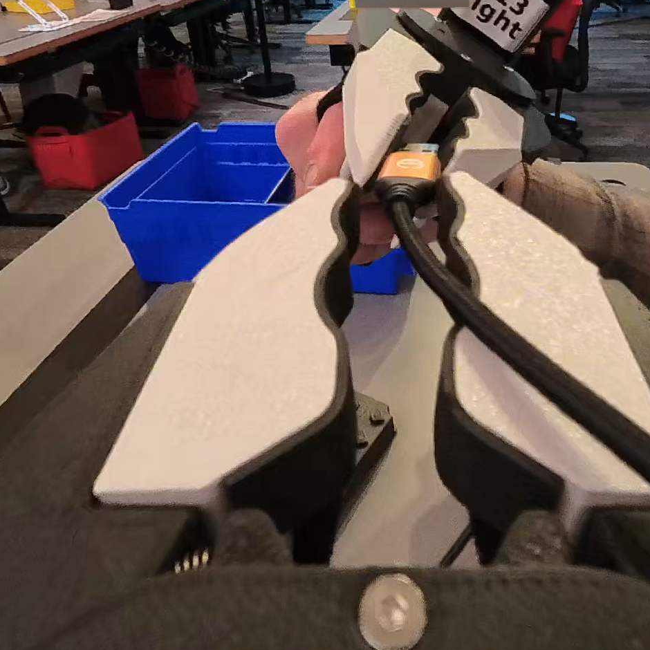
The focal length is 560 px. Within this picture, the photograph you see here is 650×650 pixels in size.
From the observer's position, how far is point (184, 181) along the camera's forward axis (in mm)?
667

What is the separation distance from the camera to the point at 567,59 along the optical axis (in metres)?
2.225

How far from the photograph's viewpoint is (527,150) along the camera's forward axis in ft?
0.599

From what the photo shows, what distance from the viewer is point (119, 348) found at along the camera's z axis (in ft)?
0.285

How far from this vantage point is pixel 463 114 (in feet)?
0.632

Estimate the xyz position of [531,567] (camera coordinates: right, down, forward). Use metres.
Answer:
(0.021, 0.023, 0.058)

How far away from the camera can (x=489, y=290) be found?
88mm

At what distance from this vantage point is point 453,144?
151mm

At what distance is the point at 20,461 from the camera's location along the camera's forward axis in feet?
0.245

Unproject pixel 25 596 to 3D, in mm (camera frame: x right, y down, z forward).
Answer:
(-28, 24, 64)

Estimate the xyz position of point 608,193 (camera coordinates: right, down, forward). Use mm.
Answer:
(197, -94, 353)

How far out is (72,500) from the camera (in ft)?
0.231
